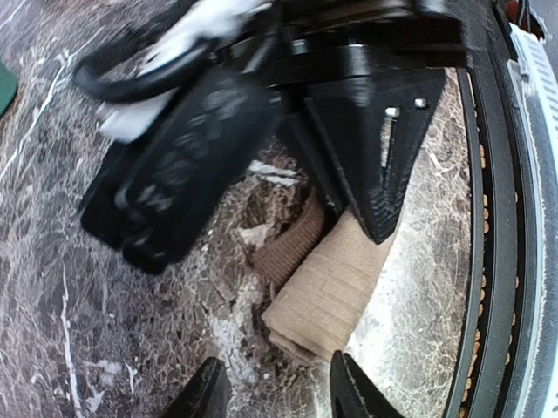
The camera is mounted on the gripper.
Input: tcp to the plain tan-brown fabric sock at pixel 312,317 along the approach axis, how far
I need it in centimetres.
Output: 3.3 centimetres.
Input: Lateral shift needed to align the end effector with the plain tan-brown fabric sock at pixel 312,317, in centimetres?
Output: Right: 1.5 centimetres.
